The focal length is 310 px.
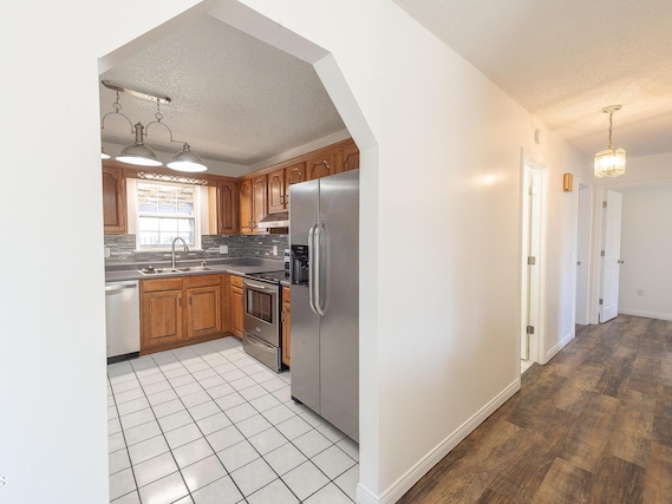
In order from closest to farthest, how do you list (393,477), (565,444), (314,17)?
(314,17), (393,477), (565,444)

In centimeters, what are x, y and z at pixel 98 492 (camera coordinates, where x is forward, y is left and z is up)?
(76, 61, -62)

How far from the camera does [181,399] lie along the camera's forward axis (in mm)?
2518

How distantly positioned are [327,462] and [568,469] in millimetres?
1407

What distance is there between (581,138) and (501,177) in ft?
6.67

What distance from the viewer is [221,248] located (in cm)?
466

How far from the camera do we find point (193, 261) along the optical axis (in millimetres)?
4340

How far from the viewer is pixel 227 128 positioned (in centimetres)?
314

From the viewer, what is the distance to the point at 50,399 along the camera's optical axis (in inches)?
27.1

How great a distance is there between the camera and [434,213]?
181 cm

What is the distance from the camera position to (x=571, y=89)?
2404 millimetres

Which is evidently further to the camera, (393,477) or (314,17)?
(393,477)

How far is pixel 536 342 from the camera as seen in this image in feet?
11.0

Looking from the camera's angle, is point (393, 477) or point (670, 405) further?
point (670, 405)

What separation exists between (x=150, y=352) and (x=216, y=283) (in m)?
1.07

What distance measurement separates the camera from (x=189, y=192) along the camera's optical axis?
4.37 meters

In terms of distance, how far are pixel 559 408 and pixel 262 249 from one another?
378 centimetres

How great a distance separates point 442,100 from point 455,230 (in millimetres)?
779

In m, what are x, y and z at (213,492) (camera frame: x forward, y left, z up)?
(1.61, 0.66, -1.28)

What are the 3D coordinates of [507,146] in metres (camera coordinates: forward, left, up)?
(2.50, -1.34, 0.83)

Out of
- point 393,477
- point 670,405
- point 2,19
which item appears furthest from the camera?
point 670,405

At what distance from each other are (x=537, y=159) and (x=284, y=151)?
2863mm

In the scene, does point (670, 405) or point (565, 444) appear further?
point (670, 405)
